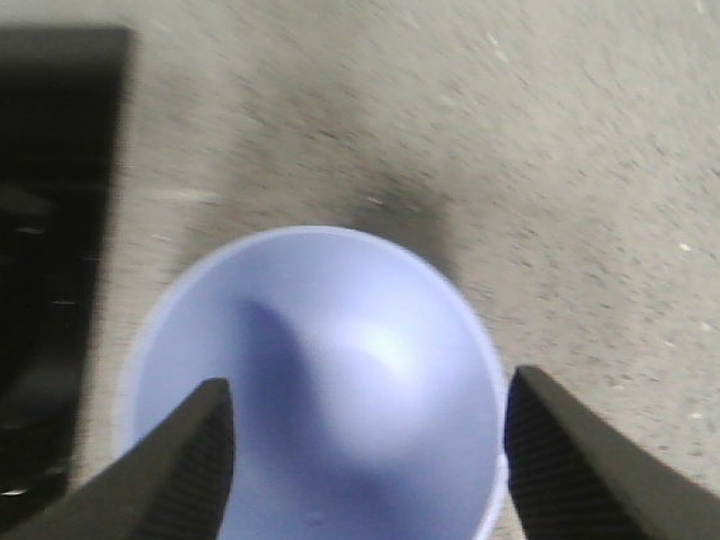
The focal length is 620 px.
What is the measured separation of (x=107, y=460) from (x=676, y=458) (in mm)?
267

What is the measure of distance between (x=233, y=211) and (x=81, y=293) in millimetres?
90

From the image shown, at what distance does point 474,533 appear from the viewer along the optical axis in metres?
0.216

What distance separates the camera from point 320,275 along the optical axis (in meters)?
0.280

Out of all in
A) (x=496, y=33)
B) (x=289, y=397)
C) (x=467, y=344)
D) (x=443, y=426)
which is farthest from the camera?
(x=496, y=33)

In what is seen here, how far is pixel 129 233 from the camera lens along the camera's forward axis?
0.338 metres

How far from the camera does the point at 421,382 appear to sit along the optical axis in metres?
0.274

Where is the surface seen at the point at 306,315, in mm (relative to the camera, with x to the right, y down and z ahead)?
(-26, 21, 297)

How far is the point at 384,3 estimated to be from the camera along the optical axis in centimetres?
34.0

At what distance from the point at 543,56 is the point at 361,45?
9.7cm

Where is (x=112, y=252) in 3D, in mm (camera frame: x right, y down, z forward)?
(-133, -9, 337)

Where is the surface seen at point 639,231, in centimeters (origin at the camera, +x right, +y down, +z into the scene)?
(13.3, -1.9, 29.5)

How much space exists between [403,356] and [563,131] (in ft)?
0.459

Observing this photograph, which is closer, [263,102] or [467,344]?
[467,344]

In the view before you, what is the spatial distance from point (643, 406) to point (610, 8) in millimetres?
201

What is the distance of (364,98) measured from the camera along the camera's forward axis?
0.330 meters

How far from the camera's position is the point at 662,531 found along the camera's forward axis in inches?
2.58

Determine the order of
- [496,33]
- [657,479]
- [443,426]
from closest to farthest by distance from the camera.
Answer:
[657,479]
[443,426]
[496,33]

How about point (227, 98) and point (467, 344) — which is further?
point (227, 98)

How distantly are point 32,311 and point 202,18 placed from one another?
0.614 ft

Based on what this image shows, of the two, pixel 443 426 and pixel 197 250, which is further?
pixel 197 250

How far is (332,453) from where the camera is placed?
29.1cm

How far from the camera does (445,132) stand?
319mm
